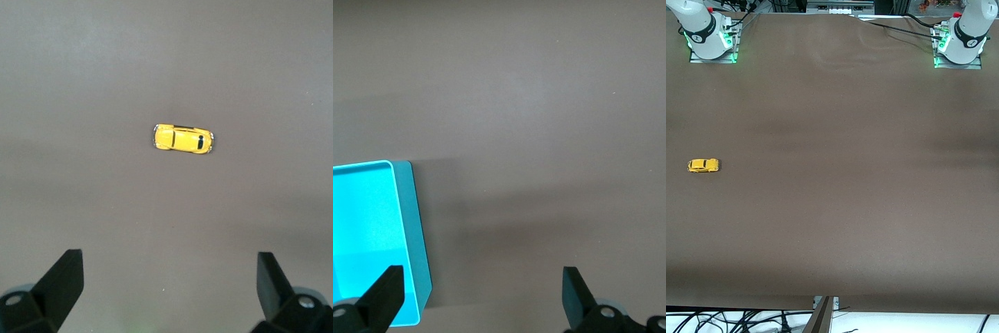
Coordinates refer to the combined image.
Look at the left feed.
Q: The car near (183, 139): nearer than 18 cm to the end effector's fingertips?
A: no
